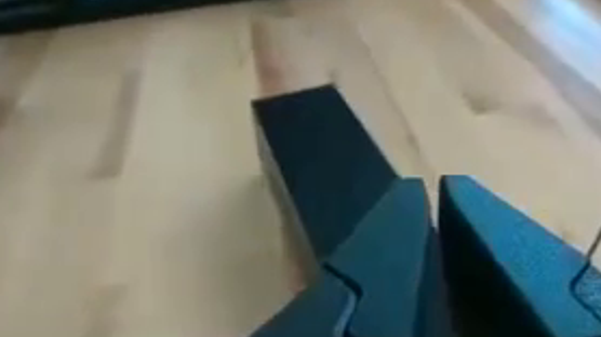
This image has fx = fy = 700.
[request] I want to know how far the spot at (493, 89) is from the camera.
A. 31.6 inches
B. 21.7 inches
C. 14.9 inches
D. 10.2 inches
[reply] B. 21.7 inches
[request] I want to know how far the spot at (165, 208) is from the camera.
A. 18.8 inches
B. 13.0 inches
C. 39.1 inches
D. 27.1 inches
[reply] A. 18.8 inches
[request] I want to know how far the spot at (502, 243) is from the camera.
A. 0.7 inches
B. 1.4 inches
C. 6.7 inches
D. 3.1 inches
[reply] D. 3.1 inches
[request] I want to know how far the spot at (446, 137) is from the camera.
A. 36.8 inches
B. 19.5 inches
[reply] B. 19.5 inches
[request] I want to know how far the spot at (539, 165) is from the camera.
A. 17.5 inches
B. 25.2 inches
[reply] A. 17.5 inches
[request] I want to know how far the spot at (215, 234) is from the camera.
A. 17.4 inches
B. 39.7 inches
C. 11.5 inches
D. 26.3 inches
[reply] A. 17.4 inches
